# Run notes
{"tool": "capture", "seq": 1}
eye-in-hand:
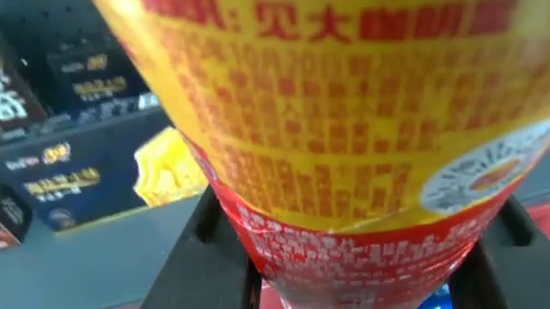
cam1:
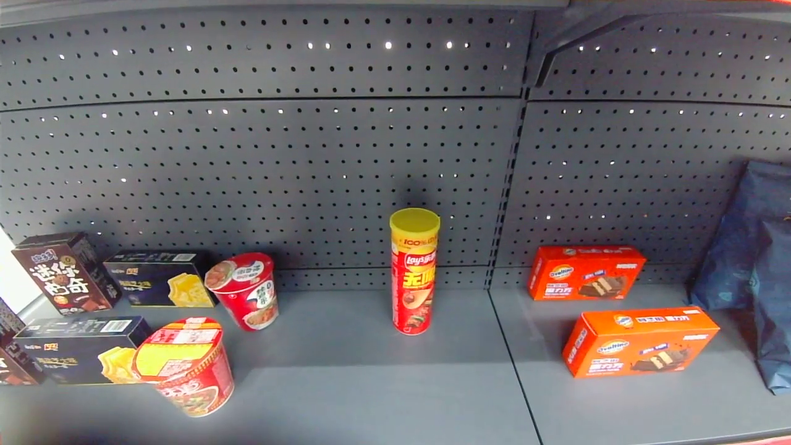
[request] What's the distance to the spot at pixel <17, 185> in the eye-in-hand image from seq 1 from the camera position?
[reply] ~0.356 metres
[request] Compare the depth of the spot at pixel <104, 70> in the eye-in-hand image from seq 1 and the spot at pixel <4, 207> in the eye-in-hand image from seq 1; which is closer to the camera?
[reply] The spot at pixel <4, 207> in the eye-in-hand image from seq 1
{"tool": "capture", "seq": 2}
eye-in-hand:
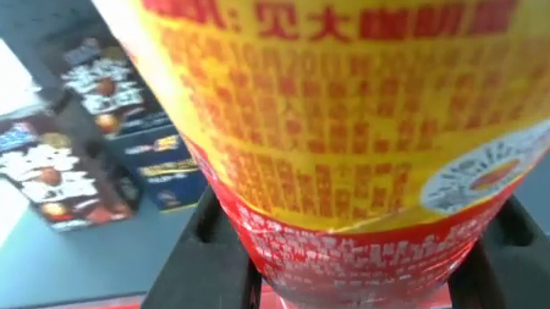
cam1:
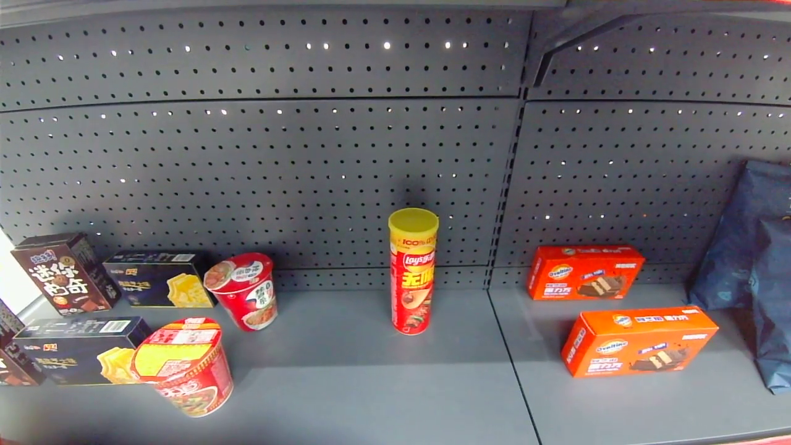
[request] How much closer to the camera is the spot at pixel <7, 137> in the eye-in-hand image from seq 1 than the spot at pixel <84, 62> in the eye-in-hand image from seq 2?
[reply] 0.140 metres
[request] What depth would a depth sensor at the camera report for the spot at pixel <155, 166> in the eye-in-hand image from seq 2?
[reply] ~0.394 metres
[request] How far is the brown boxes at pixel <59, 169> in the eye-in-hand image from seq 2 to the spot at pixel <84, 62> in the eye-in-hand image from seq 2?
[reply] ~0.152 metres
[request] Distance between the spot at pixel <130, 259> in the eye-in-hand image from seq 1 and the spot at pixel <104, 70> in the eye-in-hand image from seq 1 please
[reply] ~0.221 metres
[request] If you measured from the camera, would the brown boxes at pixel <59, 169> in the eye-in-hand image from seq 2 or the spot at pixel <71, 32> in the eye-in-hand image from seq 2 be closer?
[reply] The brown boxes at pixel <59, 169> in the eye-in-hand image from seq 2
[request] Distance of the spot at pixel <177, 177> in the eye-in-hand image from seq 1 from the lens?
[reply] ~0.382 metres
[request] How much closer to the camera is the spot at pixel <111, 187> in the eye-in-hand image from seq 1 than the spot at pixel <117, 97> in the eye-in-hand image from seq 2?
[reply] 0.140 metres
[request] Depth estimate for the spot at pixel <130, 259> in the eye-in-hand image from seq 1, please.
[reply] ~0.363 metres
